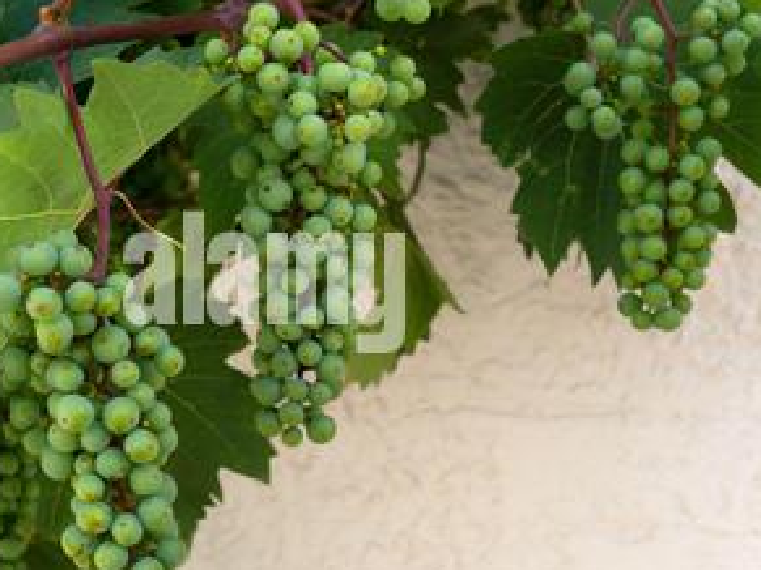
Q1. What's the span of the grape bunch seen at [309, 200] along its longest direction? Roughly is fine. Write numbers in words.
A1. fifteen centimetres

